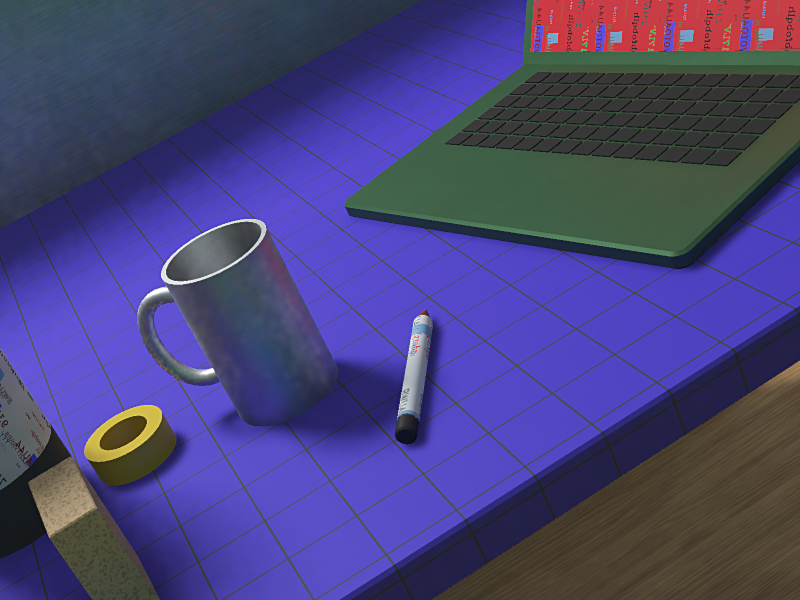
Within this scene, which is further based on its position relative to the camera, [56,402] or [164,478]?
[56,402]

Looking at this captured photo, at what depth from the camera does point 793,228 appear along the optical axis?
703 mm

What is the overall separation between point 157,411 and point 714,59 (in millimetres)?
460

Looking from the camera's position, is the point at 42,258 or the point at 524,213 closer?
the point at 524,213

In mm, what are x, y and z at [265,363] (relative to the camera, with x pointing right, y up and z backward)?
(-77, -36, -722)

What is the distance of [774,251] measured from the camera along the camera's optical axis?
691mm

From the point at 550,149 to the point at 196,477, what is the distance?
34.3 centimetres

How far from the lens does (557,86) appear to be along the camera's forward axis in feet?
3.200

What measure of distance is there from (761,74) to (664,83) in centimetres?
7.4

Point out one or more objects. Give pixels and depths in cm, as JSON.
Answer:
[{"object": "laptop", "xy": [614, 132], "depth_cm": 86.6}, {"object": "marker", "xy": [414, 380], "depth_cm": 70.2}]

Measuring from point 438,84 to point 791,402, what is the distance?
31.51 inches

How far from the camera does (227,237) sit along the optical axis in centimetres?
75.2

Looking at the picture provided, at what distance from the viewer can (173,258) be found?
0.738 m

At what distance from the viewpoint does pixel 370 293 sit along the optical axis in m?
0.836

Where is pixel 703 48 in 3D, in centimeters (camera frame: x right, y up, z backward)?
(21.8, 18.0, -90.4)

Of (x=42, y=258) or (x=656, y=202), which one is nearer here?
(x=656, y=202)

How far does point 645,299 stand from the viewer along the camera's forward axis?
701mm

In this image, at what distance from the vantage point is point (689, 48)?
914 mm
